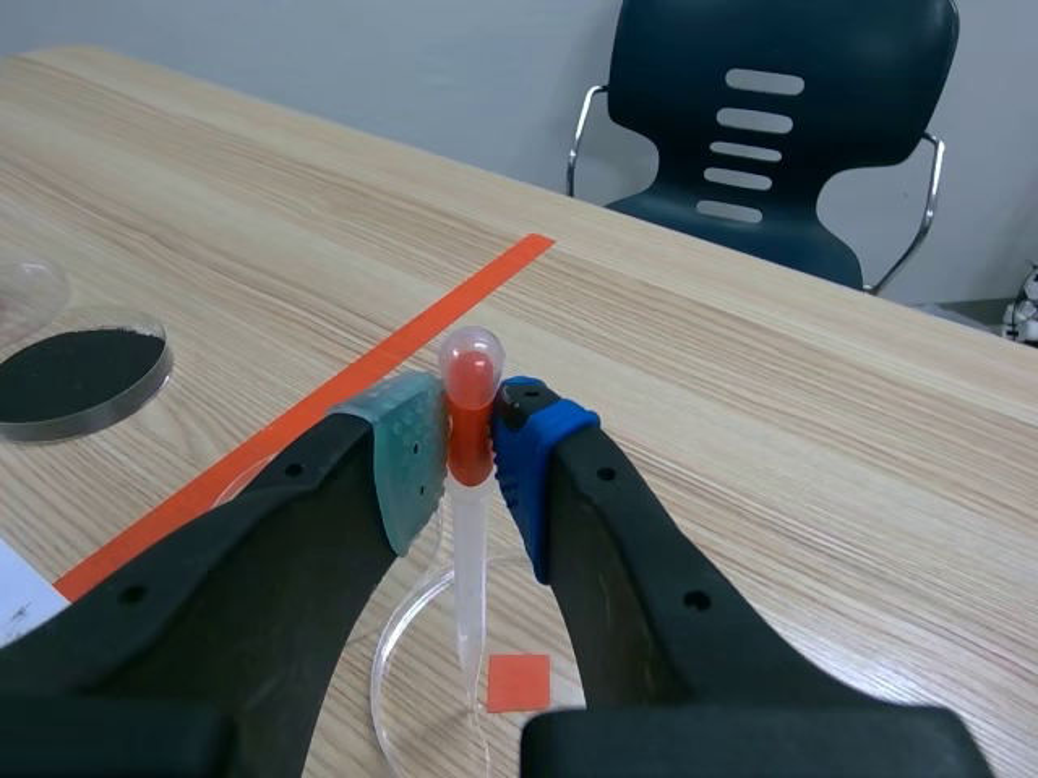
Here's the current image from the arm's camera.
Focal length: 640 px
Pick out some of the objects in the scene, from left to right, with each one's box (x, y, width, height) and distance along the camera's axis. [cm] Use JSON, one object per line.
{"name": "petri dish with black powder", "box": [0, 308, 174, 134], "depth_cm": 31.2}
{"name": "clear petri dish", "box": [0, 259, 70, 89], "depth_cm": 36.2}
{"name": "white paper", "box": [0, 540, 68, 108], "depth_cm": 22.6}
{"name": "orange tape strip", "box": [55, 235, 500, 365], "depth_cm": 26.2}
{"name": "clear petri dish", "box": [212, 454, 231, 191], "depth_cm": 24.2}
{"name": "clear petri dish", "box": [370, 553, 214, 225], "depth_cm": 20.1}
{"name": "orange square", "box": [487, 655, 63, 58], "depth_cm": 21.2}
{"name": "dark blue chair", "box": [568, 0, 391, 293], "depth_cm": 93.7}

